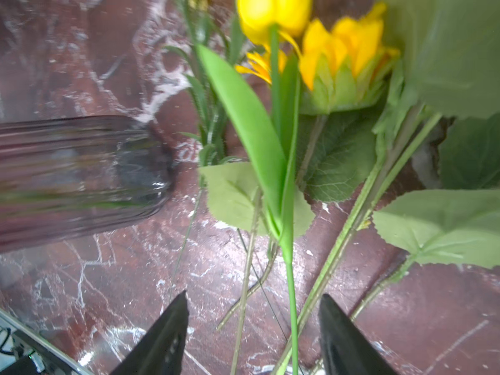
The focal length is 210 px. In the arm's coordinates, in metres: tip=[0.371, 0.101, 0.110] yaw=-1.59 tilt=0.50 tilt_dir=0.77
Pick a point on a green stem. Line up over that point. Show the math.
Green stem: at (255, 219)
Spot straight below the gripper: (293, 233)
Offset right in the picture ≈ -0.022 m
Offset up in the picture ≈ 0.019 m
Picture right, in the arm's axes = (cos(yaw), sin(yaw)) = (cos(-1.59), sin(-1.59)) = (-0.019, -1.000)
Picture up, in the arm's axes = (-sin(yaw), cos(yaw)) = (1.000, -0.019)
Move = offset right × picture right + offset up × picture up = -0.022 × (-0.019, -1.000) + 0.019 × (1.000, -0.019) = (0.019, 0.022) m
Target = tip + move = (0.371, 0.101) + (0.019, 0.022) = (0.390, 0.123) m
Distance to move = √(0.019² + 0.022²) = 0.029 m
Lined up already (within 0.02 m)? 0.029 ≥ 0.02, so no
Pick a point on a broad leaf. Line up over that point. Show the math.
Broad leaf: at (484, 147)
Spot straight below the gripper: (293, 233)
Offset right in the picture ≈ 0.108 m
Offset up in the picture ≈ 0.067 m
Picture right, in the arm's axes = (cos(yaw), sin(yaw)) = (cos(-1.59), sin(-1.59)) = (-0.019, -1.000)
Picture up, in the arm's axes = (-sin(yaw), cos(yaw)) = (1.000, -0.019)
Move = offset right × picture right + offset up × picture up = 0.108 × (-0.019, -1.000) + 0.067 × (1.000, -0.019) = (0.065, -0.109) m
Target = tip + move = (0.371, 0.101) + (0.065, -0.109) = (0.436, -0.008) m
Distance to move = √(0.065² + (-0.109)²) = 0.127 m
Lined up already (within 0.02 m)? 0.127 ≥ 0.02, so no
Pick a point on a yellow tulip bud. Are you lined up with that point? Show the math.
Yellow tulip bud: at (261, 13)
Spot straight below the gripper: (293, 233)
Offset right in the picture ≈ -0.001 m
Offset up in the picture ≈ 0.121 m
Picture right, in the arm's axes = (cos(yaw), sin(yaw)) = (cos(-1.59), sin(-1.59)) = (-0.019, -1.000)
Picture up, in the arm's axes = (-sin(yaw), cos(yaw)) = (1.000, -0.019)
Move = offset right × picture right + offset up × picture up = -0.001 × (-0.019, -1.000) + 0.121 × (1.000, -0.019) = (0.121, -0.001) m
Target = tip + move = (0.371, 0.101) + (0.121, -0.001) = (0.492, 0.100) m
Distance to move = √(0.121² + (-0.001)²) = 0.121 m
Lined up (within 0.02 m)? 0.121 ≥ 0.02, so no
